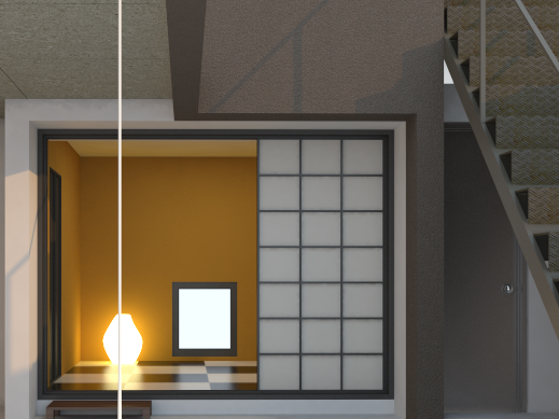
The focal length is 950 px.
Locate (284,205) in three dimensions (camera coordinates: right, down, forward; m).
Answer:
(0.04, -0.03, 6.97)

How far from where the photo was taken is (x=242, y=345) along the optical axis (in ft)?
31.3

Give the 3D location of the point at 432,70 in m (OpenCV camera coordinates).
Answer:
(0.98, -0.89, 6.34)

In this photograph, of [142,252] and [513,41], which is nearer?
[513,41]

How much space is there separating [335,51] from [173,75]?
1.58m

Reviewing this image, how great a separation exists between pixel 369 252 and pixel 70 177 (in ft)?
10.3

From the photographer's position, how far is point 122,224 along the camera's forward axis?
31.2ft

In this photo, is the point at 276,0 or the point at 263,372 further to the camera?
the point at 263,372

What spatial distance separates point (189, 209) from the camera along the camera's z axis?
959 cm

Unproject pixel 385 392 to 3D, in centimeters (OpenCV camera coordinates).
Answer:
(76, 133, 692)

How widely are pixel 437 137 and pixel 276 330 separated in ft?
5.89

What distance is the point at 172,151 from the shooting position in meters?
9.21

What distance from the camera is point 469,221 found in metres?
6.72

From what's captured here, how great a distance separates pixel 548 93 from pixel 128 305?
5.14m

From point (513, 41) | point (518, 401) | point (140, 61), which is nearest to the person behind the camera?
point (140, 61)

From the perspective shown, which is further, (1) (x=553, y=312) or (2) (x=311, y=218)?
(2) (x=311, y=218)

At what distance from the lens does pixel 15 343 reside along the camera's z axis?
6250 mm

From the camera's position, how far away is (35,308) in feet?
21.4

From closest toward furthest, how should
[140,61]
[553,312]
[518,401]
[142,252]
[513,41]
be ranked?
[553,312] → [140,61] → [513,41] → [518,401] → [142,252]

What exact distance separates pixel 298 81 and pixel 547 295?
94.8 inches

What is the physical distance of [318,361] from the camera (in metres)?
6.91

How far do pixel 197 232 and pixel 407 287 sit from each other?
3537 mm

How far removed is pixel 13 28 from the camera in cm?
457
